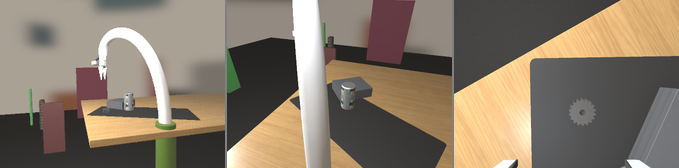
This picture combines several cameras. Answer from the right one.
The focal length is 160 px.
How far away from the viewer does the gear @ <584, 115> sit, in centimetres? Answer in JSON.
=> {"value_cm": 29.4}
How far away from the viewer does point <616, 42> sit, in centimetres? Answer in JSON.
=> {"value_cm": 31.2}
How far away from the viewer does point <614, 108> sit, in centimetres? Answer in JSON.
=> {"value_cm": 31.5}
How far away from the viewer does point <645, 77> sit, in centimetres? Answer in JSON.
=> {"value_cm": 31.2}
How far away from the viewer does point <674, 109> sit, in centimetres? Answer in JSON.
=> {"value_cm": 25.9}
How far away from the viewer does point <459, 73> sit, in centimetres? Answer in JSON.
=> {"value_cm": 120.8}
